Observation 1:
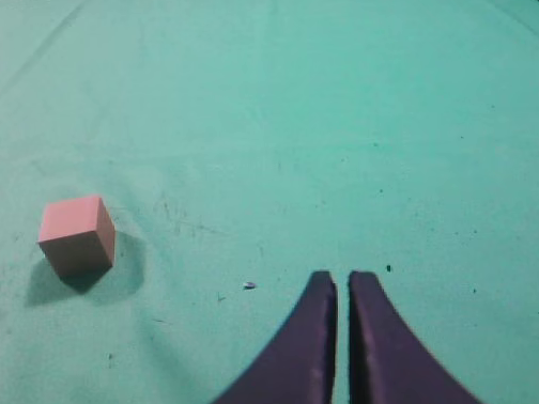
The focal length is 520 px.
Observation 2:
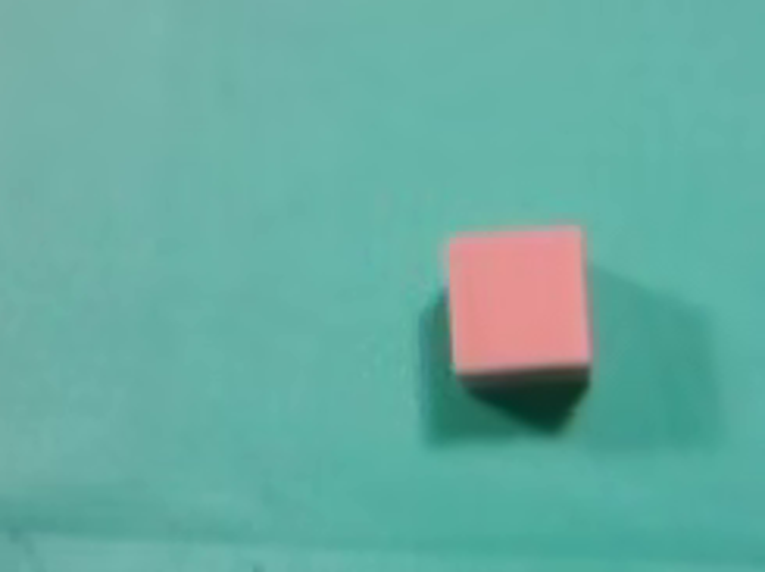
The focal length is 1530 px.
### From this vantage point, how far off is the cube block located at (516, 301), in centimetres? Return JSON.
{"result_cm": 34}

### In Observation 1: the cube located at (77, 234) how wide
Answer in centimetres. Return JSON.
{"result_cm": 4}

